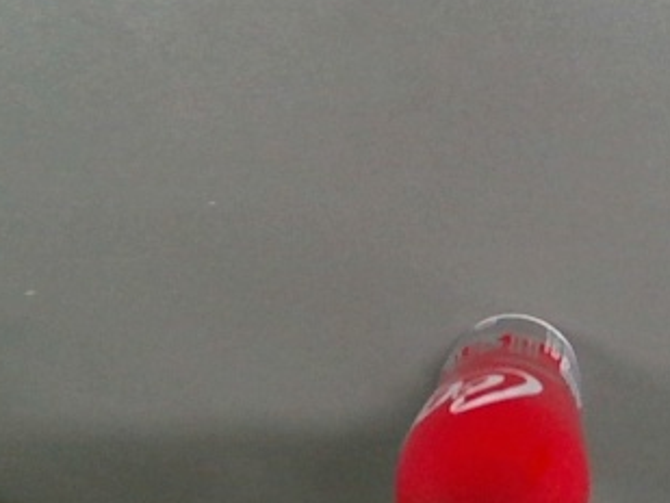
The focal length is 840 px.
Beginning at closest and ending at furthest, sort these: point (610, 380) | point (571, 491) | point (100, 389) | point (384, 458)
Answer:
point (571, 491) → point (610, 380) → point (384, 458) → point (100, 389)

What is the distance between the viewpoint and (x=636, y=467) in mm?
315

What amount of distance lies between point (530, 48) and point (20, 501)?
281 mm

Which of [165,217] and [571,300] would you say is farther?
[165,217]

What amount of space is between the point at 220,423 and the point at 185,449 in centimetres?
1.9

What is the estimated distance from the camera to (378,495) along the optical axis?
34.1 cm

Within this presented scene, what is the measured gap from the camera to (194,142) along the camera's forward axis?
1.124ft

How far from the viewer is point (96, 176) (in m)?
0.354

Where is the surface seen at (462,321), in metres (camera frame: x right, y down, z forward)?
(0.051, 0.028, 0.325)

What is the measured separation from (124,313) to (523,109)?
0.590ft

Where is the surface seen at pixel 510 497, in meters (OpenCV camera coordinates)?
(0.038, 0.053, 0.178)

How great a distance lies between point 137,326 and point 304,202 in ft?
0.282

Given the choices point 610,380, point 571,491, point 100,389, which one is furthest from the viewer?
point 100,389

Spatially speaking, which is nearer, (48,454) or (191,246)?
(191,246)

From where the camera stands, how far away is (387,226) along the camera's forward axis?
0.328 m

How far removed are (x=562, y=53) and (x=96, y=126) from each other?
186 millimetres

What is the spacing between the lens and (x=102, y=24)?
1.136ft

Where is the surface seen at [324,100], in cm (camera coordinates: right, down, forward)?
(-0.3, -5.8, 32.9)

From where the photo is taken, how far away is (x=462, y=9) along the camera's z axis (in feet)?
1.024

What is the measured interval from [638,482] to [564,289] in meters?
0.083

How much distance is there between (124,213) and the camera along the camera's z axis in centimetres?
35.3

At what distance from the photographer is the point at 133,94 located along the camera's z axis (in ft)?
1.136

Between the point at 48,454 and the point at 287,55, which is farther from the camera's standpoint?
the point at 48,454
